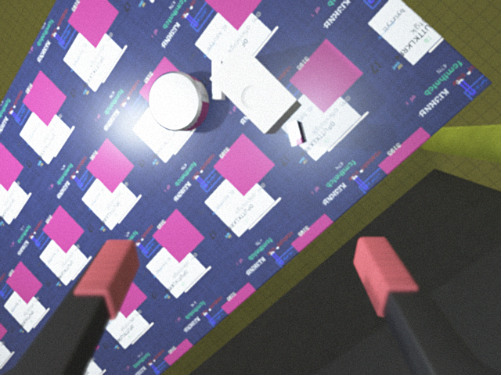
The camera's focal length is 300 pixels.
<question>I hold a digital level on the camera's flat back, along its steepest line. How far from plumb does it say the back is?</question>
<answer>72 deg</answer>
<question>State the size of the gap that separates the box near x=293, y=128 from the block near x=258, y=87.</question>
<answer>10 millimetres</answer>
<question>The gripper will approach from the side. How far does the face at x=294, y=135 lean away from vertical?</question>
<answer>89 deg</answer>
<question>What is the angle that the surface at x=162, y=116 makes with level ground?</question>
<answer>0 deg</answer>
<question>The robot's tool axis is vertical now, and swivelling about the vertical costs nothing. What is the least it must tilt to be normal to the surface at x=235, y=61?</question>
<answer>0 deg</answer>
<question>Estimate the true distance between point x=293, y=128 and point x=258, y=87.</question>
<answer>66 millimetres</answer>
